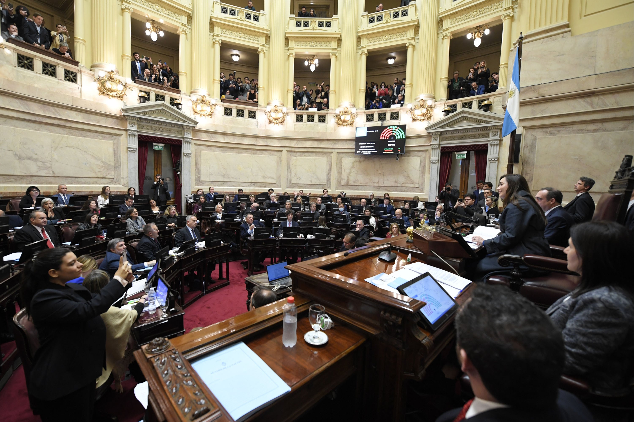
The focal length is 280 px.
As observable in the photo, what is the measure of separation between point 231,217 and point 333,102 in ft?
28.8

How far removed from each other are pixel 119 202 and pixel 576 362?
36.2 feet

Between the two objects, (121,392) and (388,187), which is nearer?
(121,392)

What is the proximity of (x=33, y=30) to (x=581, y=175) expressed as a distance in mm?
15863

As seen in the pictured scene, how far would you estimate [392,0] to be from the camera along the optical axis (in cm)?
1631

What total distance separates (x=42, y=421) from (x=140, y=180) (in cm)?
1174

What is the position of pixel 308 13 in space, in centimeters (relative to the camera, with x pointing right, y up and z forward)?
(-46, 1058, 1505)

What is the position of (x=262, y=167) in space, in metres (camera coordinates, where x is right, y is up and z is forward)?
(-2.76, 2.24, 14.31)

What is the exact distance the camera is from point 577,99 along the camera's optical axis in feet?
18.4

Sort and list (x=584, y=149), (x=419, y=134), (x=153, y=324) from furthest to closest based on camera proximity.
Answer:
(x=419, y=134)
(x=584, y=149)
(x=153, y=324)

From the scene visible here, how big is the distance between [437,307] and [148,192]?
47.1 feet

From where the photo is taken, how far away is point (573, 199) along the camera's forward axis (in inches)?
204

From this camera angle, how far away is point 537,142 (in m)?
6.17

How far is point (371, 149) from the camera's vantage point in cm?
1341

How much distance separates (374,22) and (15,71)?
1434cm

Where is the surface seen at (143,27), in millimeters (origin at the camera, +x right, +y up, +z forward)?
(-8485, 9013, 13789)

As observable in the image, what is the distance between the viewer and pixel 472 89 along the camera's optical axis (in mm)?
12250

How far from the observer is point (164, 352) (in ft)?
4.64

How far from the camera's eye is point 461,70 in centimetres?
1502

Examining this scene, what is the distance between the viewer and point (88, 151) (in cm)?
1019

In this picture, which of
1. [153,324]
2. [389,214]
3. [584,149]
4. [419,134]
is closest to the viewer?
[153,324]

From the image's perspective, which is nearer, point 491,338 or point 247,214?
point 491,338

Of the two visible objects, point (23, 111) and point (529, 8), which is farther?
point (23, 111)
